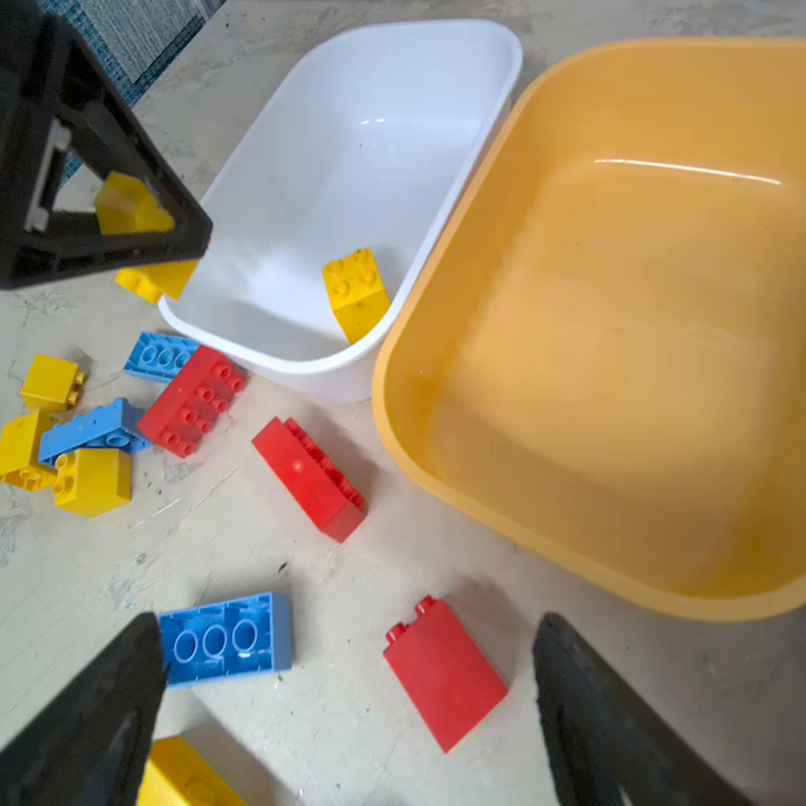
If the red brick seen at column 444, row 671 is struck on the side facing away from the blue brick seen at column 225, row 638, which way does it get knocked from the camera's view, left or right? left
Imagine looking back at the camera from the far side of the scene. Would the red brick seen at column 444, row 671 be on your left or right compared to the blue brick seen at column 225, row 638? left
